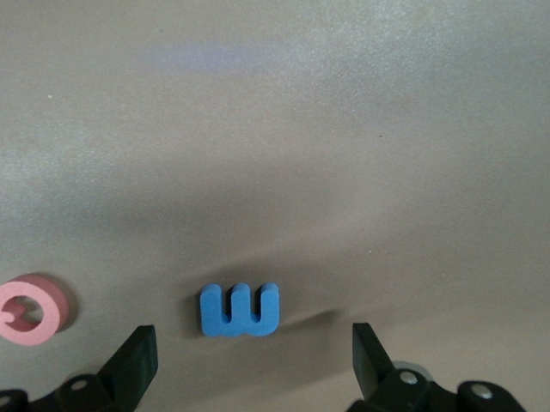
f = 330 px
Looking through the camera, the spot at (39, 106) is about 137mm away.
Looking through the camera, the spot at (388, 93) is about 141mm away.
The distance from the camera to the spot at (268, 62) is 137mm.
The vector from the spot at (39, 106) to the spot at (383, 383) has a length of 168mm.
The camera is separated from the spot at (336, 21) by 134mm.
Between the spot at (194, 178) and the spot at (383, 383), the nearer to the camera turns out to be the spot at (383, 383).
